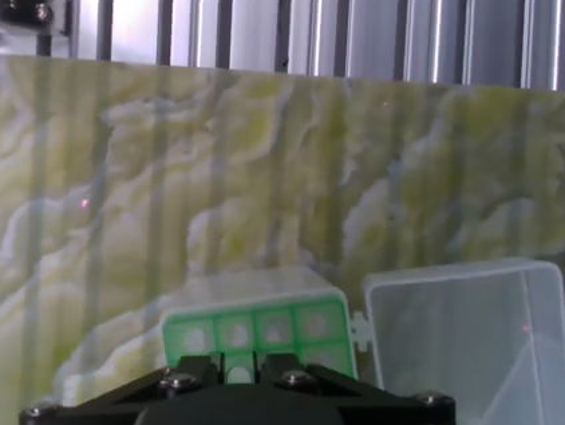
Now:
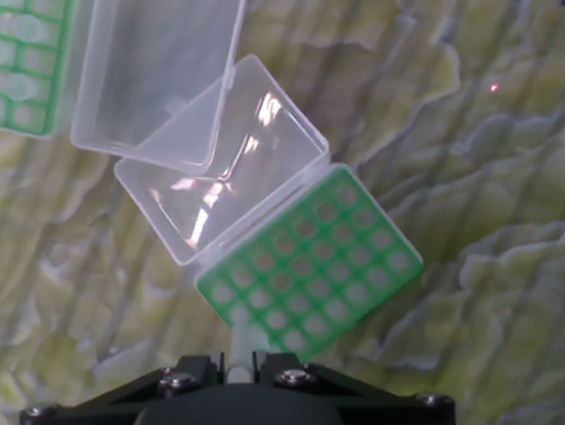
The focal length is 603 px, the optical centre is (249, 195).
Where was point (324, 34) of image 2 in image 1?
[554, 238]
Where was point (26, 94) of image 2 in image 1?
out of view
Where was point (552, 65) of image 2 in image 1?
out of view
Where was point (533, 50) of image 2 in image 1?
out of view
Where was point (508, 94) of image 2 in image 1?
out of view
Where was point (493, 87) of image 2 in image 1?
out of view
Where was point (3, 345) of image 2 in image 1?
out of view
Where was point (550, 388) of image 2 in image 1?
out of view
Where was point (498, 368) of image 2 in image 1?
out of view
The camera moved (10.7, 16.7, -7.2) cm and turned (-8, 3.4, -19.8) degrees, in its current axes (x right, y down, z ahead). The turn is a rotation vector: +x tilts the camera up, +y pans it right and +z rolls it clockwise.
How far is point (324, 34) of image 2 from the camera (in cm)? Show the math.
In image 1: (554, 238)
Lens distortion: small
Corrected for the turn = (554, 238) rotated by (8, -3.4, 19.8) degrees = (491, 246)
Parallax in y = 246 - 34 = 212 px
Pixels from centre = 246 - 195 = 51 px
Depth = (focal length · move down - pixels from centre · move ahead) / parallax = (603 · 16.7 - 51 · (-7.2)) / 212 = (10070.1 - (-367.2)) / 212 = 10437.3 / 212 = 49.2 cm
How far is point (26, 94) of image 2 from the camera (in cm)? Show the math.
In image 1: out of view, so can't triangulate
Depth ≈ 36.5 cm
